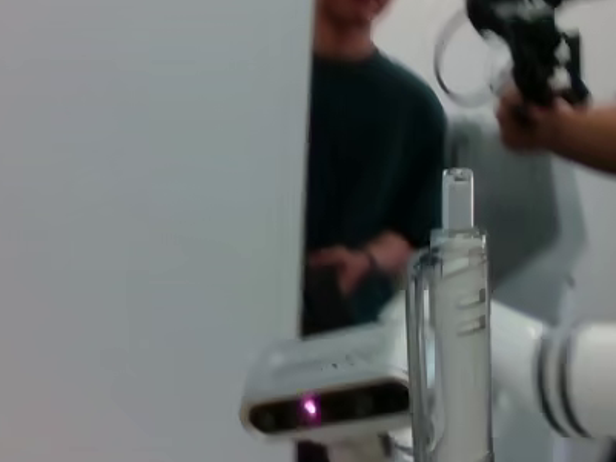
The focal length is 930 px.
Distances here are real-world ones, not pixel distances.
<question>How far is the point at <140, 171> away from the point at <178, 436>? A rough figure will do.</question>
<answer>20 centimeters</answer>
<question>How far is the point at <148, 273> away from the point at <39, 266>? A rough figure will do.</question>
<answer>8 centimeters</answer>
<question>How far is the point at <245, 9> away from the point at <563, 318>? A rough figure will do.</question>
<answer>143 centimeters</answer>
